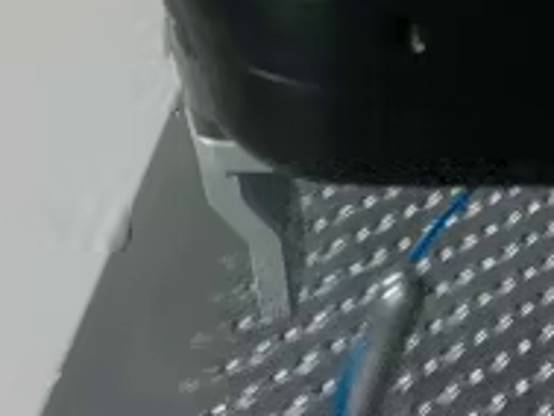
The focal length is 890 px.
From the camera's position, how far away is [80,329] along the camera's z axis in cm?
36.8

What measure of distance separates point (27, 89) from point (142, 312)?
5.44 inches

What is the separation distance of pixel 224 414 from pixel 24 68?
20.8 centimetres

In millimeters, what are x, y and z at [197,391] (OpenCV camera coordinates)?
(-31, 72, 354)

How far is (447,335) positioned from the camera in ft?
1.238

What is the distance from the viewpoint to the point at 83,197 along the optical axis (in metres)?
0.410

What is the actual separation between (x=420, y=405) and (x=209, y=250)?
0.376 feet

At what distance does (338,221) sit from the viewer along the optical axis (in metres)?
0.412

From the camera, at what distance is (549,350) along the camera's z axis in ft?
1.235

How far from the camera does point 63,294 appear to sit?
14.88 inches

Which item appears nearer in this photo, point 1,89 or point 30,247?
point 30,247

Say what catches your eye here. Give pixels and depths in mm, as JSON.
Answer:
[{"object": "thin upright post", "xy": [370, 367], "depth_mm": 228}]

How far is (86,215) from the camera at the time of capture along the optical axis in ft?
1.327

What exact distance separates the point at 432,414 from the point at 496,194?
12.6cm

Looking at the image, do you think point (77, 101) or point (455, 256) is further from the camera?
point (77, 101)

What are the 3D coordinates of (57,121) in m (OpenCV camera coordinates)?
(-0.102, -0.040, 0.437)

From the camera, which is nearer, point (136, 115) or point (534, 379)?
point (534, 379)

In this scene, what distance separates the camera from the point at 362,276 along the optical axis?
393 mm
